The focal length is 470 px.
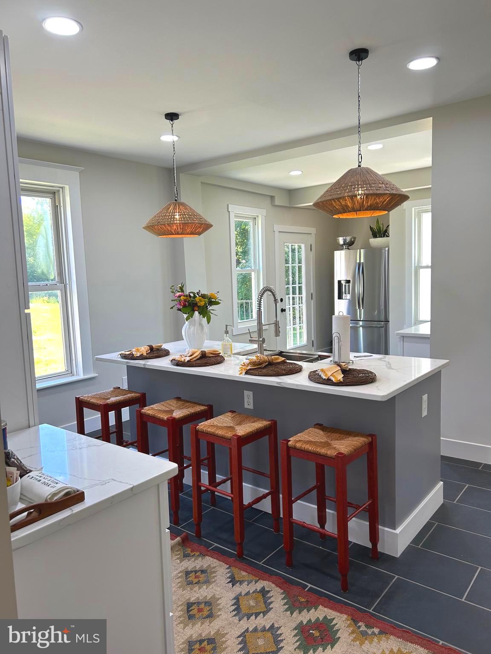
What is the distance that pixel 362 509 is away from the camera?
7.32 feet

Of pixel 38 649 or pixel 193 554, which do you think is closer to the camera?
pixel 38 649

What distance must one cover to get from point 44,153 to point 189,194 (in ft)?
5.21

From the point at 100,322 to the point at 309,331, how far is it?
3.82 m

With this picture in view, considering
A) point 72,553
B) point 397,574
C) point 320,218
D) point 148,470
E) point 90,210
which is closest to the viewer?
point 72,553

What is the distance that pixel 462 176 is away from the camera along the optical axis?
3369 mm

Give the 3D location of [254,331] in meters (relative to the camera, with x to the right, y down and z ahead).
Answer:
(0.10, 0.05, 5.28)

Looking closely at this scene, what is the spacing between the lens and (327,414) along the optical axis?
102 inches

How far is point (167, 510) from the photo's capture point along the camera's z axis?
57.2 inches

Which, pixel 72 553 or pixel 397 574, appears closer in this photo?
pixel 72 553

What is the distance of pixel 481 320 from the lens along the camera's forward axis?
338 centimetres

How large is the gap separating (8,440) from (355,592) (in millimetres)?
1603

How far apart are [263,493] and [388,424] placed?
37.6 inches

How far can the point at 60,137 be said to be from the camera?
391cm

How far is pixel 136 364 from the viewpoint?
3201mm

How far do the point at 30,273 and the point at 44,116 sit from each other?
1336 mm

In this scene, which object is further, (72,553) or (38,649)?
(72,553)

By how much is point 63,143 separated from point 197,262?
6.02 ft

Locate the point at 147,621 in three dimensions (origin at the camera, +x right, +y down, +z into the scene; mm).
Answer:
(-290, 873, 1397)

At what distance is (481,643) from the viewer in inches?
70.3

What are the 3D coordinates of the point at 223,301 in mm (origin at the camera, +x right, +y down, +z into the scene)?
(-277, -326, 5957)

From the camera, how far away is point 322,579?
2.20m

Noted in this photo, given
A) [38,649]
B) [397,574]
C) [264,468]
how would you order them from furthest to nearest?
[264,468] → [397,574] → [38,649]
